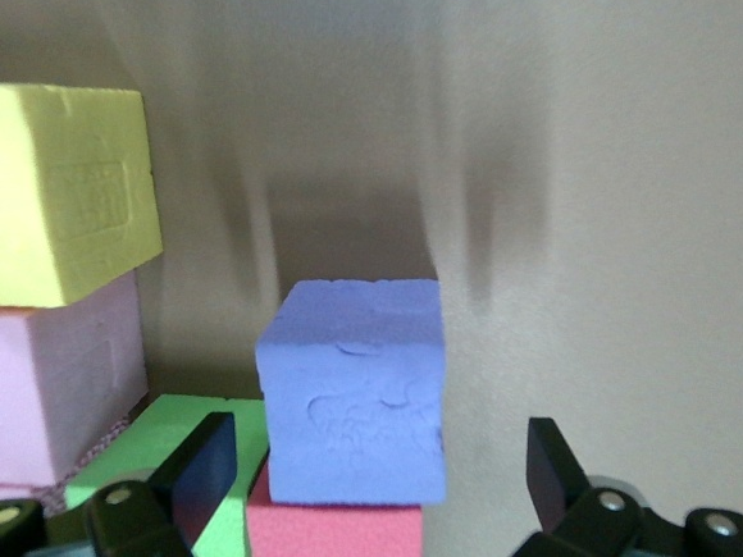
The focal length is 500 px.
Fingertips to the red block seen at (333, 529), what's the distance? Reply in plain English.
Distance from the fingertips to the red block seen at (333, 529): 3.1 cm.
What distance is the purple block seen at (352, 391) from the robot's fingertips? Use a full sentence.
The purple block seen at (352, 391) sits 3.5 cm from the gripper's fingertips.
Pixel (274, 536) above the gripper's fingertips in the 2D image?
No.
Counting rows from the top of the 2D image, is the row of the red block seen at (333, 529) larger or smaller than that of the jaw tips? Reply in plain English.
The row number is larger for the red block seen at (333, 529).
